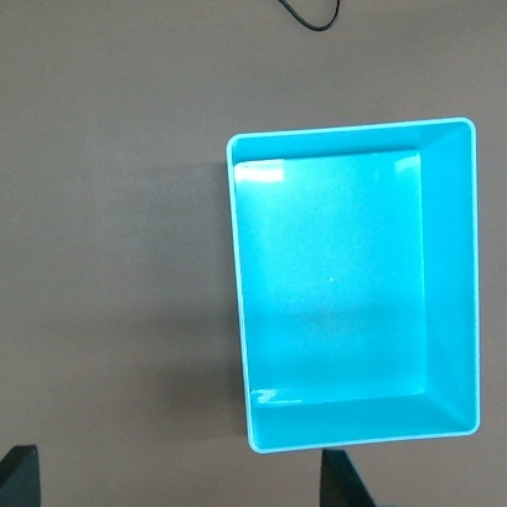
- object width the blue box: 0.25 meters.
